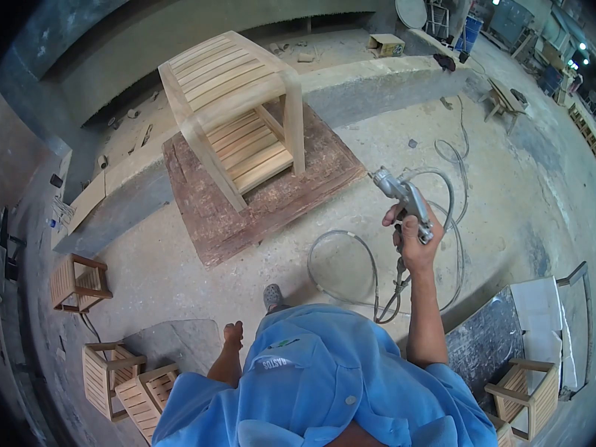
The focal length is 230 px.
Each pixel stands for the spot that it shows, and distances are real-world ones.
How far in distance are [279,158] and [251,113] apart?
26.8 cm

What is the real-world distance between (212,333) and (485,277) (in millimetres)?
1949

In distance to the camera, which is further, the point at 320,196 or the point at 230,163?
the point at 320,196

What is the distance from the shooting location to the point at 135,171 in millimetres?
1142

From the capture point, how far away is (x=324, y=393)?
18.9 cm

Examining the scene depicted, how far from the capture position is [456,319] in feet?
3.863

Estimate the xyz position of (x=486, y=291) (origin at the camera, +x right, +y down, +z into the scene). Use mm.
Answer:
(1354, 489, 1181)

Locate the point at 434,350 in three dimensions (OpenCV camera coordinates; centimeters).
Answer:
(23.7, 22.4, 30.5)

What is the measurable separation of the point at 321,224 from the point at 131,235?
1.546 meters

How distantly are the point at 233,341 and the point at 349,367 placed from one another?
1.428ft

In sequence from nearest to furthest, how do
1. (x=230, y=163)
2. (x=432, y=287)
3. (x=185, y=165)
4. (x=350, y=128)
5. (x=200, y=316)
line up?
(x=432, y=287)
(x=230, y=163)
(x=185, y=165)
(x=200, y=316)
(x=350, y=128)

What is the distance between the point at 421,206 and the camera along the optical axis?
0.896 feet

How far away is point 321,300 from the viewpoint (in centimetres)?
129.2

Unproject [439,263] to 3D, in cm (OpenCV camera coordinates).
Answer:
(93.9, 26.8, 129.8)

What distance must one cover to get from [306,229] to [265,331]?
1.061 metres

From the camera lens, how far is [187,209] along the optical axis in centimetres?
85.3

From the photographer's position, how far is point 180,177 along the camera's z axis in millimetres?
914

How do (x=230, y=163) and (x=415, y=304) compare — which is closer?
(x=415, y=304)

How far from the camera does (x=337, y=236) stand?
1441 mm

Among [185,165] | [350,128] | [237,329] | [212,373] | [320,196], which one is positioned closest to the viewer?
[212,373]

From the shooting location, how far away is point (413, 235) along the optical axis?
0.286m

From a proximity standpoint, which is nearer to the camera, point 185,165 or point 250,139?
point 250,139

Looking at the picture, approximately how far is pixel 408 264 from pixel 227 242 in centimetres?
65.2
